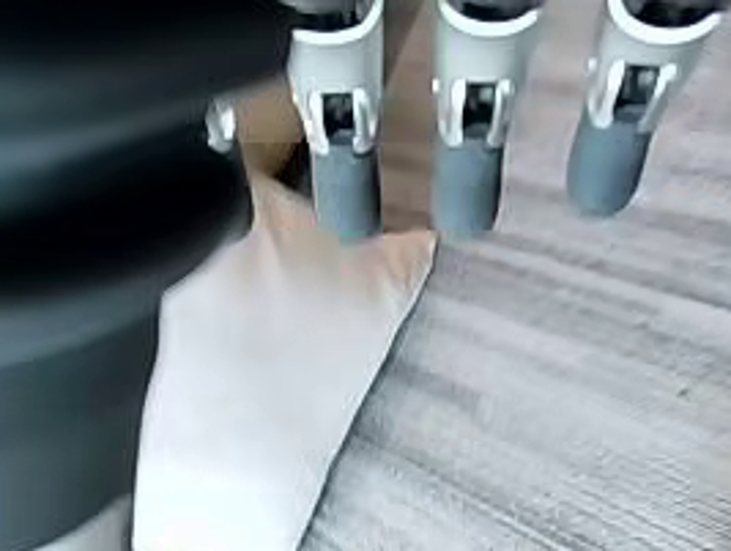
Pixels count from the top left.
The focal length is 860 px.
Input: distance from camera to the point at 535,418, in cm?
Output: 67.7 cm
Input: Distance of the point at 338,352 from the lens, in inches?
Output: 29.6 in
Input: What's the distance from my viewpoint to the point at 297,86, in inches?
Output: 5.8 in
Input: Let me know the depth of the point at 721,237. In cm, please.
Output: 64.2 cm
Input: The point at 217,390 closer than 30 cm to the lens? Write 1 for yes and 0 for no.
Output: 0
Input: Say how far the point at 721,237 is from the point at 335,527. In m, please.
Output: 0.392 m
